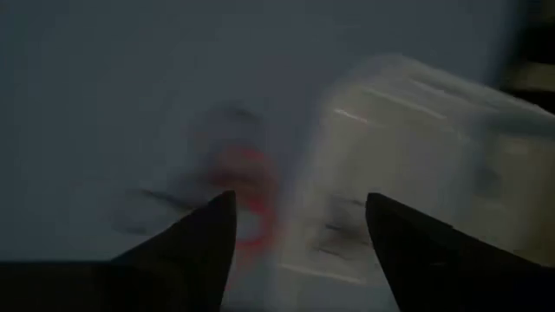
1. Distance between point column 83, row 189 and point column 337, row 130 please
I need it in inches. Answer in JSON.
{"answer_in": 8.3}
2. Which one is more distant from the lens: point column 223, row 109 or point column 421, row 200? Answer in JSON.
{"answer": "point column 421, row 200"}
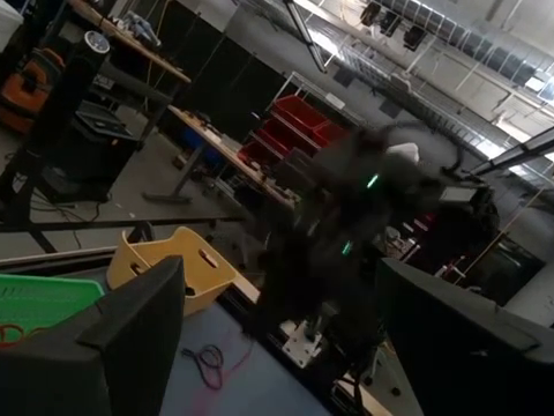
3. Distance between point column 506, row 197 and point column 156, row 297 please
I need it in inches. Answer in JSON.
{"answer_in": 200.7}
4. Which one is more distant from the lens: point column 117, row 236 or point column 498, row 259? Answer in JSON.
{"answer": "point column 498, row 259"}
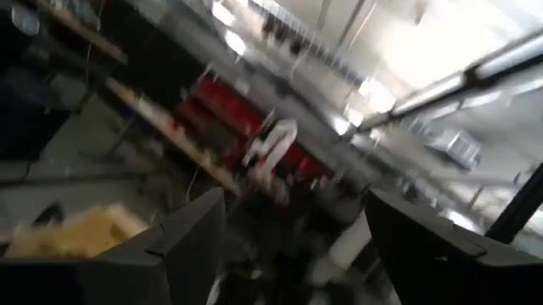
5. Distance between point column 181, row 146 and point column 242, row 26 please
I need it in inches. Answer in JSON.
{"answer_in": 97.1}
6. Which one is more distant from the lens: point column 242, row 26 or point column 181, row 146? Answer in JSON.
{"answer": "point column 242, row 26"}
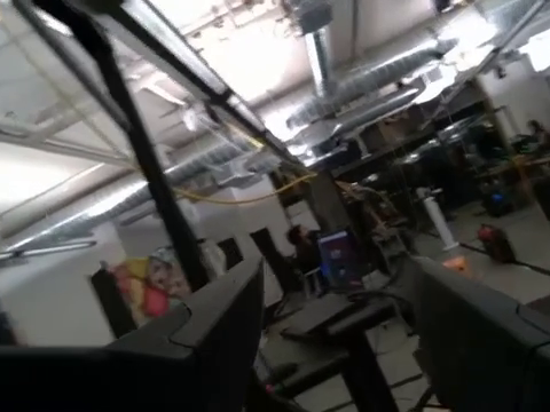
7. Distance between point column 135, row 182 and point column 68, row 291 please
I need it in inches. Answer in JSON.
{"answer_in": 62.4}
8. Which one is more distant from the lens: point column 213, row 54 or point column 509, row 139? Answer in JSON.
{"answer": "point column 509, row 139"}
